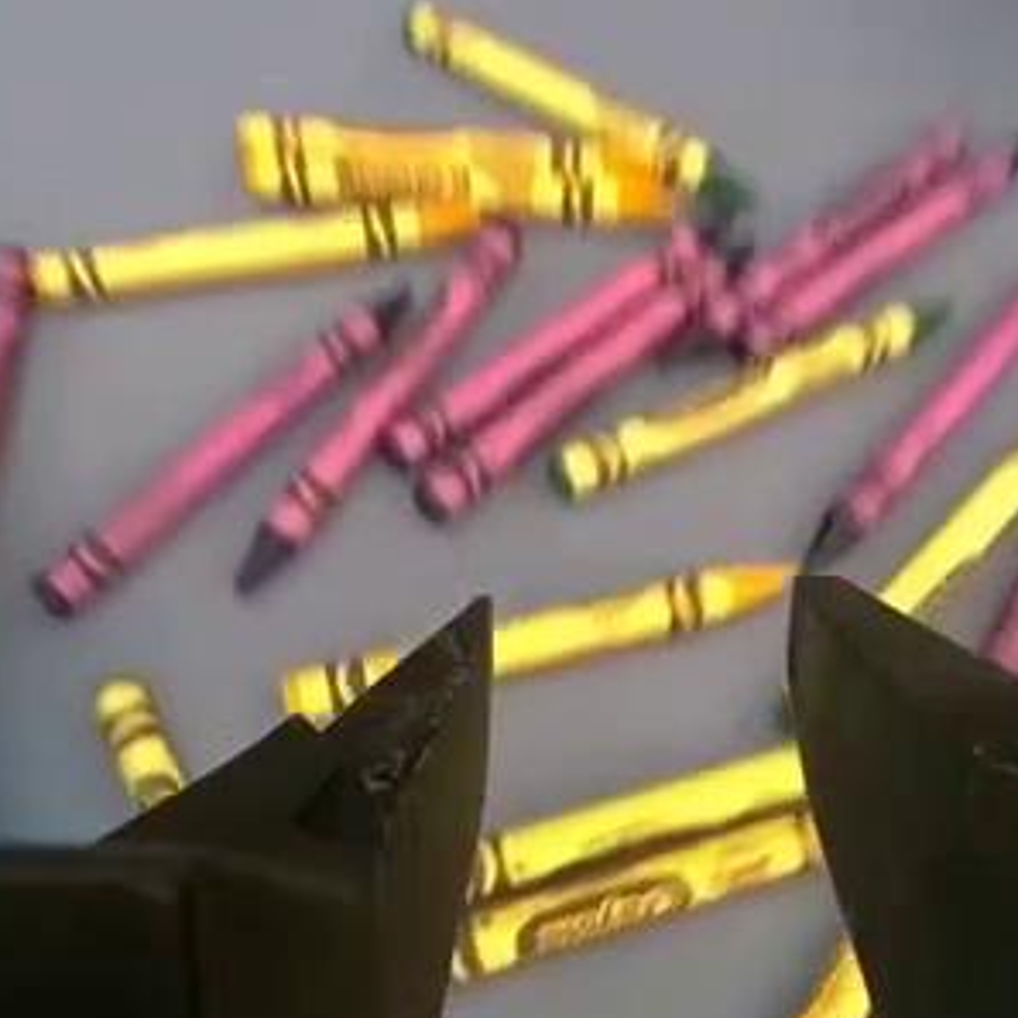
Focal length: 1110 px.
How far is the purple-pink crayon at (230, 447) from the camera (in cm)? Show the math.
Physical size ≈ 9.0 cm
Edges: (46, 603), (410, 296)
Size in pixels = √((410 − 46)² + (603 − 296)²) = 476 px
Depth = focal length × physical size ÷ size in pixels = 1110 × 9.0 ÷ 476 = 21.0 cm
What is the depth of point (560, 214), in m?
0.239
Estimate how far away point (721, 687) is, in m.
0.197
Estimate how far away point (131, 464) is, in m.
0.212
